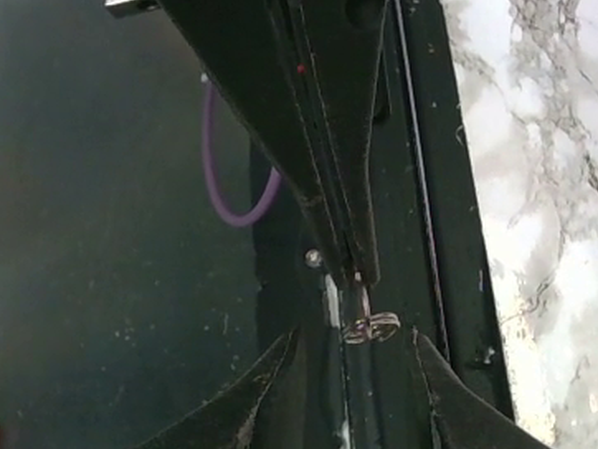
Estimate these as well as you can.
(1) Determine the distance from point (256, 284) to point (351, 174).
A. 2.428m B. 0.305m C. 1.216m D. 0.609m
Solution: B. 0.305m
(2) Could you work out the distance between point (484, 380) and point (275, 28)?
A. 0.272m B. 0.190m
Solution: A. 0.272m
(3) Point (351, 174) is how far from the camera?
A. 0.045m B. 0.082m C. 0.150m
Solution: C. 0.150m
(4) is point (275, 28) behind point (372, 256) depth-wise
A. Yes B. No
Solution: B. No
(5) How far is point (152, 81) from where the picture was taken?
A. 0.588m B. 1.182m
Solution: A. 0.588m
